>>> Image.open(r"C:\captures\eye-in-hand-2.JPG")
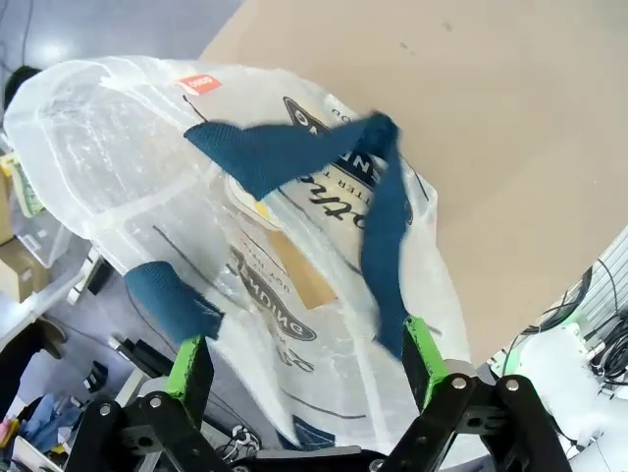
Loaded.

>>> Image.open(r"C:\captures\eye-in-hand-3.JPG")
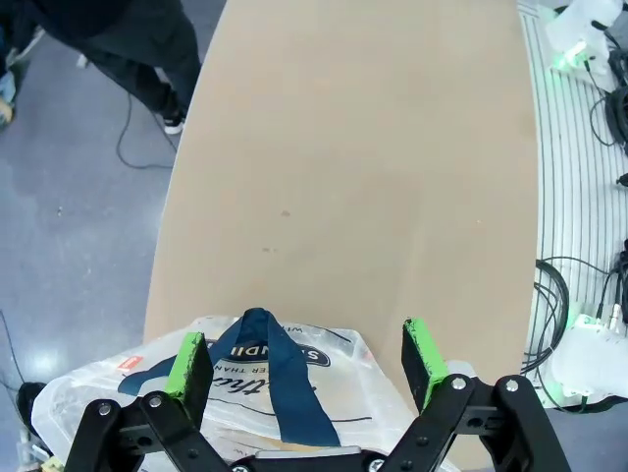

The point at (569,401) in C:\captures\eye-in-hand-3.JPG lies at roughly 23 in from the camera.
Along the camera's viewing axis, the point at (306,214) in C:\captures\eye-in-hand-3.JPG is 20 in out.
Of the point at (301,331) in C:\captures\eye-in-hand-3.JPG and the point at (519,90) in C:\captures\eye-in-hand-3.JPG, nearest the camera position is the point at (301,331) in C:\captures\eye-in-hand-3.JPG.
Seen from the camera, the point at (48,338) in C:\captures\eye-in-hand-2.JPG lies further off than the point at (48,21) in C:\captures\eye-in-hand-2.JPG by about 29 in.
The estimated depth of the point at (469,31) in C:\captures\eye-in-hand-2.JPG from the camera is 13 in.
